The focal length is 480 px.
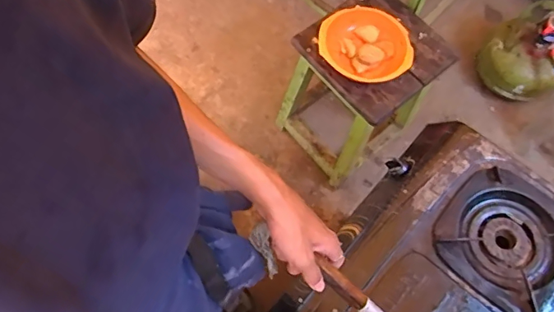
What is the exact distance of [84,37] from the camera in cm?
26.0

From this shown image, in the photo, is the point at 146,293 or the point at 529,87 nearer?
the point at 146,293

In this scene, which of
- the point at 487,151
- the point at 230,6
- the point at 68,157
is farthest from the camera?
the point at 230,6

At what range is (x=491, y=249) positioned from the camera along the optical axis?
849 millimetres

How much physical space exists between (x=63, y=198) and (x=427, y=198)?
69.8 cm

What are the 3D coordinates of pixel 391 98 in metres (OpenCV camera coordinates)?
(0.262, -0.132, 1.117)

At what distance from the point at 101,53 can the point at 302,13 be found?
157.3 cm

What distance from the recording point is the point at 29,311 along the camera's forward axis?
10.68 inches

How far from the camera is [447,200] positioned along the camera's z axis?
0.865 m

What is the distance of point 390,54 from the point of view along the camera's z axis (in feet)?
3.758

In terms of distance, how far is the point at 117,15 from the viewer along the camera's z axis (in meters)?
0.322

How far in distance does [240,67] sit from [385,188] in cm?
92.7

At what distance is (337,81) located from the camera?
1115 millimetres

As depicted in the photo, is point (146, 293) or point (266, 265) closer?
point (146, 293)

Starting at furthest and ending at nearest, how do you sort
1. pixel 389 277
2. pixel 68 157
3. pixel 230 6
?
pixel 230 6
pixel 389 277
pixel 68 157

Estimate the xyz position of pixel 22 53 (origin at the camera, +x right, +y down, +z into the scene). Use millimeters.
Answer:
(-121, -48, 223)

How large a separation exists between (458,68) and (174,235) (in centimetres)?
152.4

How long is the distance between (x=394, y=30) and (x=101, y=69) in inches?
38.34

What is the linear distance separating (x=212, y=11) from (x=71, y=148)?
64.20 inches

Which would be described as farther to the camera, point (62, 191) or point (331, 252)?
point (331, 252)

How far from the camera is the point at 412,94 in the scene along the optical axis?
3.737 feet

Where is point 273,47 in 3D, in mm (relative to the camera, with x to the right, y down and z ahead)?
(-14, -380, 1682)

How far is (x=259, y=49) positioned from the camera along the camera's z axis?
168.9 cm
